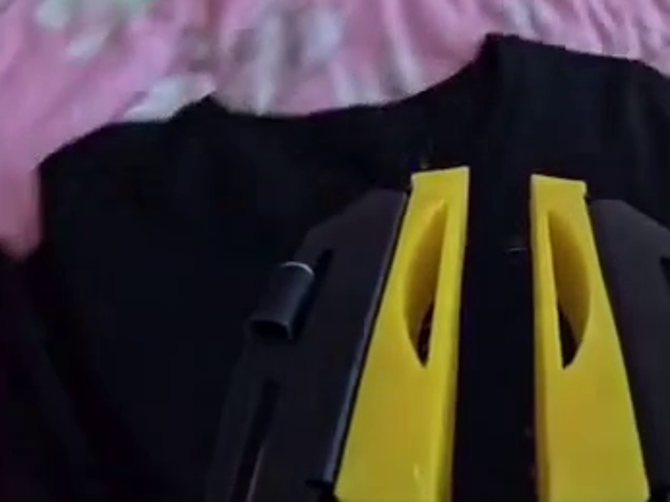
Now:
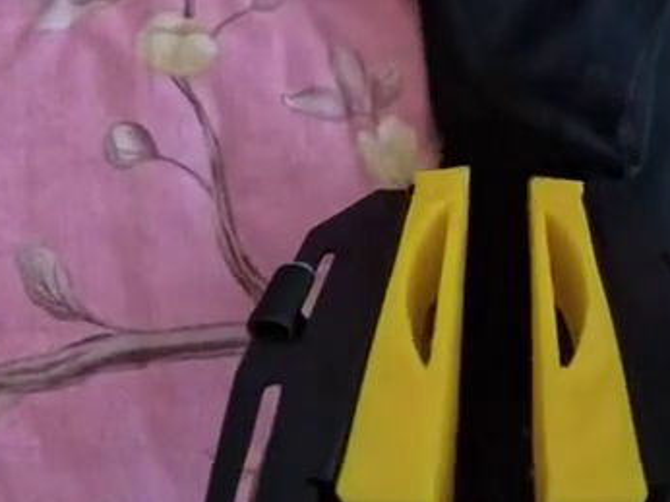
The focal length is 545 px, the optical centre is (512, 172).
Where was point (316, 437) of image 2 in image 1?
on the gripper
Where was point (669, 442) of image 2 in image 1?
on the gripper
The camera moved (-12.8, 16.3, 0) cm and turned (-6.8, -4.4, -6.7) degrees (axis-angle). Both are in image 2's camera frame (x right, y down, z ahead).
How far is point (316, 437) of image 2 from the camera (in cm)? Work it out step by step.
In image 1: it moves with the camera, so can't triangulate
Depth by eye ~ 6.6 cm
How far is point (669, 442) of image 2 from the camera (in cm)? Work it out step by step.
In image 1: it moves with the camera, so can't triangulate
Depth by eye ~ 6.7 cm
